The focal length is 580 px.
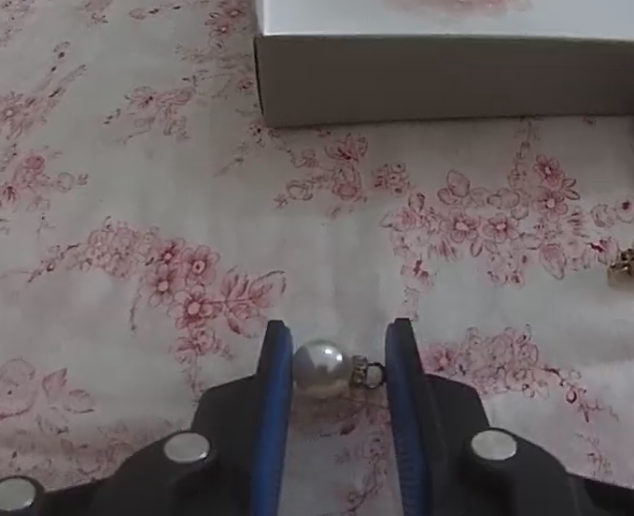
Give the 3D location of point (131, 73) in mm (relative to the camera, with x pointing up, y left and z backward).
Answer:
(65, 68, -192)

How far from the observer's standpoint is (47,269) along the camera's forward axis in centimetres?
14.7

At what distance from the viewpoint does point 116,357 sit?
0.13 m

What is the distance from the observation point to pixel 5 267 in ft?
0.48

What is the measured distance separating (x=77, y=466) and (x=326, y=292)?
7.5 centimetres

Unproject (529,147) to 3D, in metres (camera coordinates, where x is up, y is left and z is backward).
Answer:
(0.034, -0.067, -0.169)

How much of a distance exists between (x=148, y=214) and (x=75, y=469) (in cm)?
7.3

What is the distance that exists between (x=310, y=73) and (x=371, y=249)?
52mm

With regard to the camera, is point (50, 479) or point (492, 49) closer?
point (50, 479)

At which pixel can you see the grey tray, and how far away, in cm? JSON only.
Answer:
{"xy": [576, 80], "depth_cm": 16.1}

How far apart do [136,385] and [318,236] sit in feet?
0.20

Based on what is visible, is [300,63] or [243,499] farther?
[300,63]

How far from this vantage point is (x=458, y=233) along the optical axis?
0.15 meters

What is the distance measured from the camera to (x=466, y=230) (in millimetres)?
153

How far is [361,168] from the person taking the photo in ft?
0.55

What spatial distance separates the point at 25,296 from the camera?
0.467 ft

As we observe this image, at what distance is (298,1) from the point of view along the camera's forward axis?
213 millimetres

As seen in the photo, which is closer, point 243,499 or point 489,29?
point 243,499

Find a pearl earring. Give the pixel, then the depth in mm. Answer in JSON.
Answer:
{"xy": [321, 370], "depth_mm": 123}
